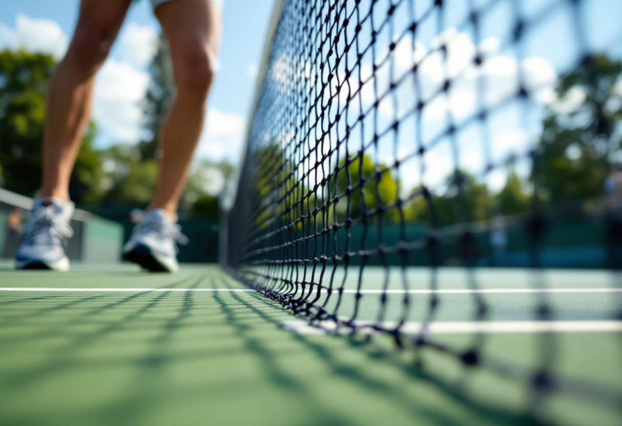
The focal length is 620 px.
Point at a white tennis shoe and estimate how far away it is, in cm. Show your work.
Position in the image: (46, 235)
Opposite edges: (36, 268), (57, 198)
Span in pixels = sqrt((57 - 36)^2 + (268 - 198)^2) = 73 px
Real span ≈ 14.0 cm
Distance = focal length * real span / span in pixels = 620 * 14.0 / 73 = 118.9 cm
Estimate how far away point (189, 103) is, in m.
1.222
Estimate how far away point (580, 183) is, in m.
0.512
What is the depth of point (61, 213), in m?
1.204
